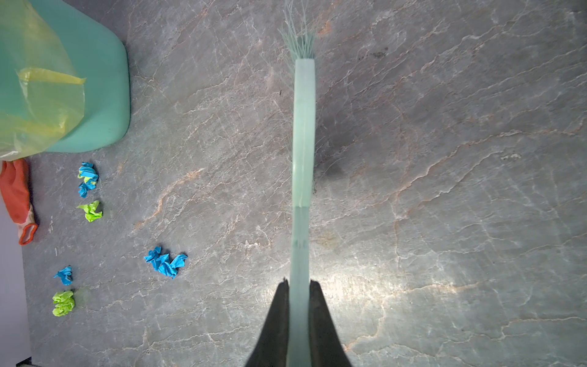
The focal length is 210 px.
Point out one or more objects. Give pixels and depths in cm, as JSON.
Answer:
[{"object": "green brush", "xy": [304, 127], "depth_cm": 9.1}]

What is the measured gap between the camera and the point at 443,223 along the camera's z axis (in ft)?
0.599

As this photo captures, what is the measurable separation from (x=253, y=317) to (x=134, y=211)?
25.4 centimetres

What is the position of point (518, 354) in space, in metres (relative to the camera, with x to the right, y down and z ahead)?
(0.177, 0.133, 0.164)

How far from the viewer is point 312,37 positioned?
22.3 cm

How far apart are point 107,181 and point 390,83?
46.9 centimetres

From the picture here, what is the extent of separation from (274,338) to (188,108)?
0.307 metres

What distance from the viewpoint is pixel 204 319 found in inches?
11.12

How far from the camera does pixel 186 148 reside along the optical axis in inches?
11.63

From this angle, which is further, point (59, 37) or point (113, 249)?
point (113, 249)

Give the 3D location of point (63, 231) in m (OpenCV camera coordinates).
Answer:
(-0.481, 0.105, 0.423)

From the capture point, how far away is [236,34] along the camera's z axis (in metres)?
0.265

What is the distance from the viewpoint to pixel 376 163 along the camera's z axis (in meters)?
0.203

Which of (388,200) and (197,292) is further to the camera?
(197,292)

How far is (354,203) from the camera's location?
0.690 ft

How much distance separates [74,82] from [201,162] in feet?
0.540

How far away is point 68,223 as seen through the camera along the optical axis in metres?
0.415

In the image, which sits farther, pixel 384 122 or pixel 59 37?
pixel 59 37
